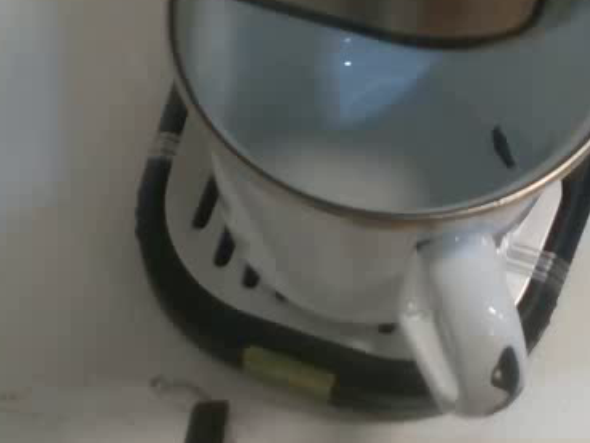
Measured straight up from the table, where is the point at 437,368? Its height is 67 millimeters.
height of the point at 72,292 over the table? Its height is 0 millimeters.
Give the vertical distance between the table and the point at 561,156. Its height is 97 millimeters.
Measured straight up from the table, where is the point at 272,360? Its height is 16 millimeters.
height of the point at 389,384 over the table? Its height is 19 millimeters.
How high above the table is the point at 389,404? Its height is 16 millimeters.
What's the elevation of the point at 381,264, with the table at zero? Its height is 75 millimeters.
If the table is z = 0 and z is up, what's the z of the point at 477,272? Its height is 86 millimeters.
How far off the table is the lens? It's 253 millimeters up.
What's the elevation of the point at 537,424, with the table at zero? It's 0 millimeters up.
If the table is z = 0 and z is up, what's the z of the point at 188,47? Its height is 98 millimeters.
